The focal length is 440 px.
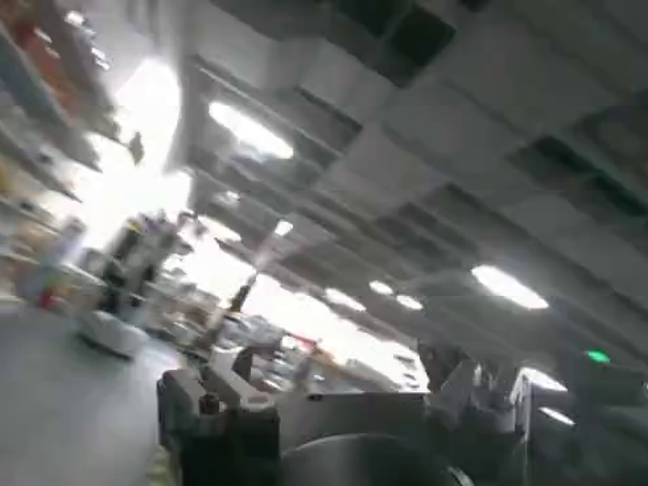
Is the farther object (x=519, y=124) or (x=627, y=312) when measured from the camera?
(x=627, y=312)

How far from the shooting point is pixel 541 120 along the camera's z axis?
11.203ft

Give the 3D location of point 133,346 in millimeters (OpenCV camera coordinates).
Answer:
(-2291, 1247, 5195)

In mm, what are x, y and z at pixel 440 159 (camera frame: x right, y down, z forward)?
(1223, -881, 4638)

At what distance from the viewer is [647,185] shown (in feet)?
12.253

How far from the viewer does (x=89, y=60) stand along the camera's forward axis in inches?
116.89

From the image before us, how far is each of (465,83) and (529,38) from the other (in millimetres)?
690

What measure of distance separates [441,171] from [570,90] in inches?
73.07

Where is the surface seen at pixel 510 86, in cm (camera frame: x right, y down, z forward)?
(139.9, -117.3, 330.6)

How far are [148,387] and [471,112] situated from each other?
3.942m

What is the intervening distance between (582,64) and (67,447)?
359.5cm

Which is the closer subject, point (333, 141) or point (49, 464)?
point (49, 464)

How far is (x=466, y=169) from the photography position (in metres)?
4.578

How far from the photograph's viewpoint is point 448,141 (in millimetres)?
4319

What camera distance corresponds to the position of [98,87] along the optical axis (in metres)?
3.318

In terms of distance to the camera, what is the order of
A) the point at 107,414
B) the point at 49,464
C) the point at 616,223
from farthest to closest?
the point at 616,223
the point at 107,414
the point at 49,464

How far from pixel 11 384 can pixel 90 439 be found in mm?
603

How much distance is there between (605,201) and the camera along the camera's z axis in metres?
4.670

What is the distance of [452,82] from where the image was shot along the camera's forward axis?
11.774 ft

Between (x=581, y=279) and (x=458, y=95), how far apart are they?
407.8 centimetres

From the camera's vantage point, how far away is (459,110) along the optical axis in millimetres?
3840

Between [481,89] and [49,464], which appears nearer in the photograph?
[49,464]

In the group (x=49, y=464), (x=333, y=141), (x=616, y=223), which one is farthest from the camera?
(x=333, y=141)
